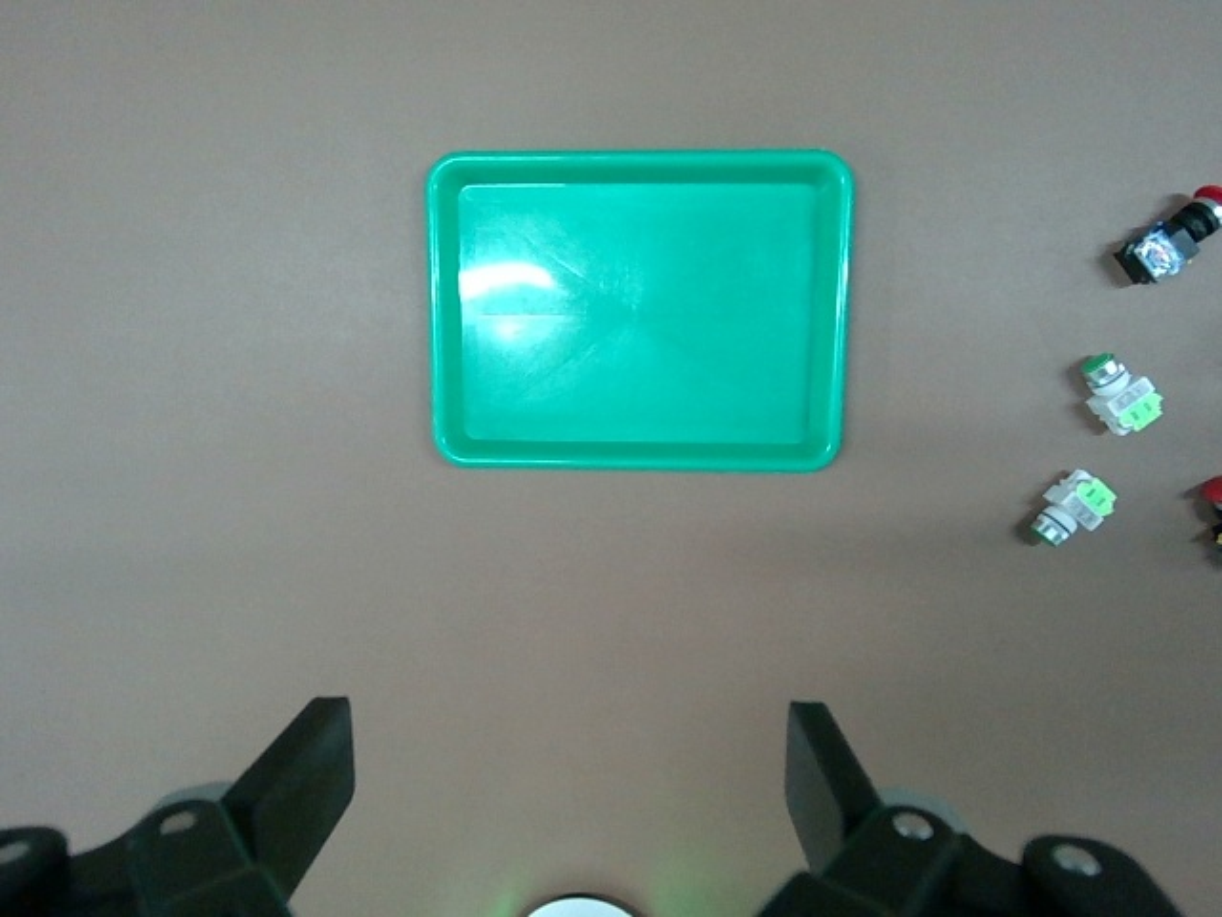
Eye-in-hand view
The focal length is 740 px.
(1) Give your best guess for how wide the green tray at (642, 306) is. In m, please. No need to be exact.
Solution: around 0.34 m
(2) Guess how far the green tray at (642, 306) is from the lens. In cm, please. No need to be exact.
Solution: around 62 cm
